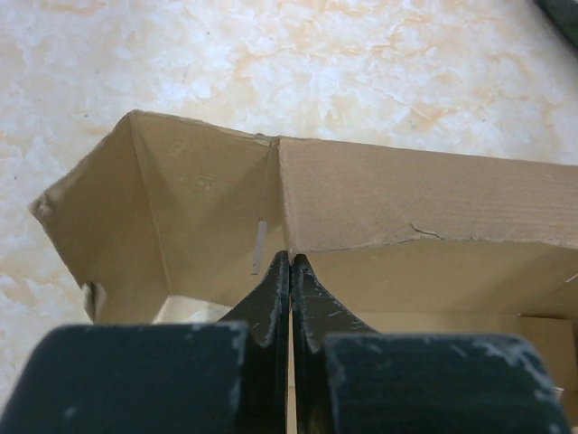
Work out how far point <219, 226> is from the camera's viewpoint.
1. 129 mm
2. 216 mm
2.
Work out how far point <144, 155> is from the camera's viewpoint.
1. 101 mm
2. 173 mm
2.
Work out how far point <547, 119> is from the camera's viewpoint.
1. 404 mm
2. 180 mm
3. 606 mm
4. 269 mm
1.
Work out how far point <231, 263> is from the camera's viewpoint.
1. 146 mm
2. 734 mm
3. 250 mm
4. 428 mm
3.
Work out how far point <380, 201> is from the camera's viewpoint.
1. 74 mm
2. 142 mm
2.
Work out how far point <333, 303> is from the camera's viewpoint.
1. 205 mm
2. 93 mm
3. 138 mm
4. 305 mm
2.
